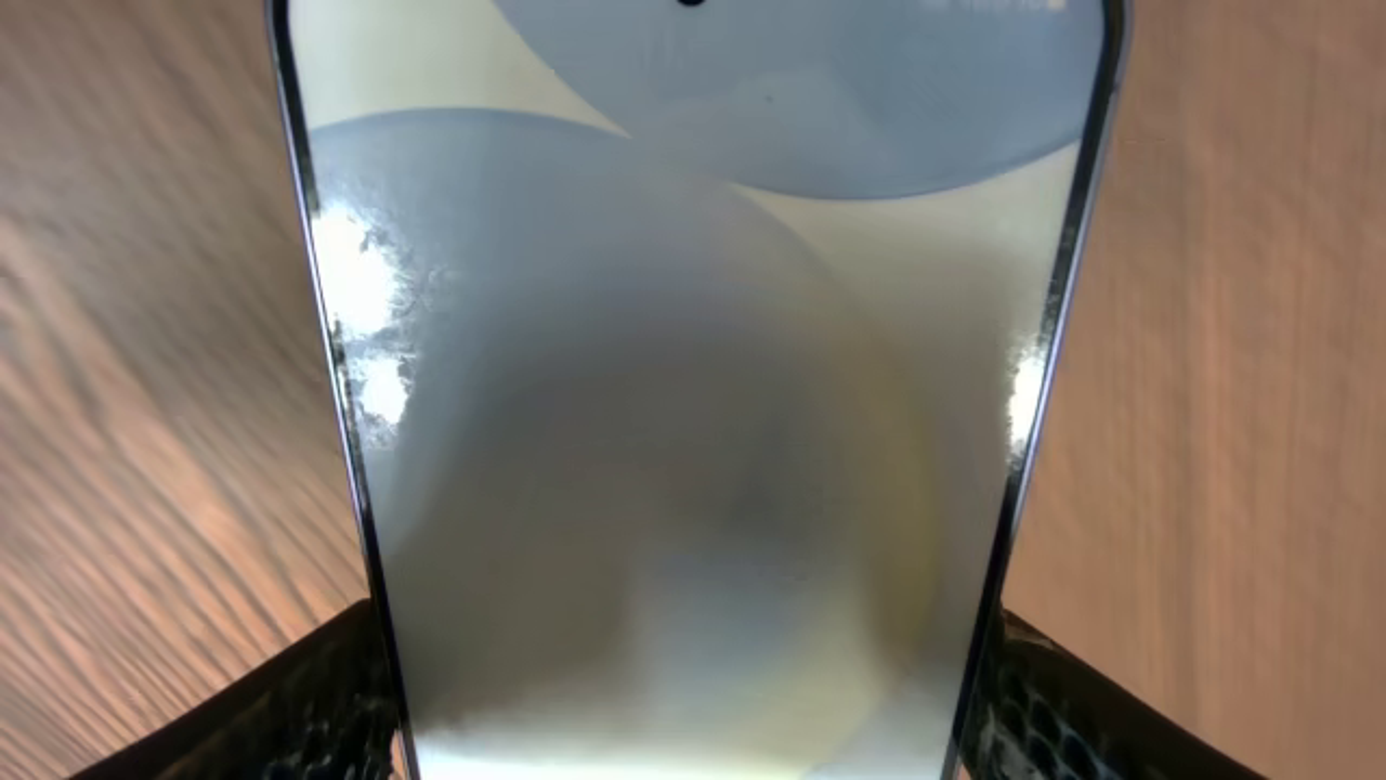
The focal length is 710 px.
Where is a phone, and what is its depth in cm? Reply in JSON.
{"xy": [696, 219], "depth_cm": 6.6}
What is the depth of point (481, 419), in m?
0.073
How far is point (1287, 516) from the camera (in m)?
0.187
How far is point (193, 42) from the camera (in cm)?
11.1
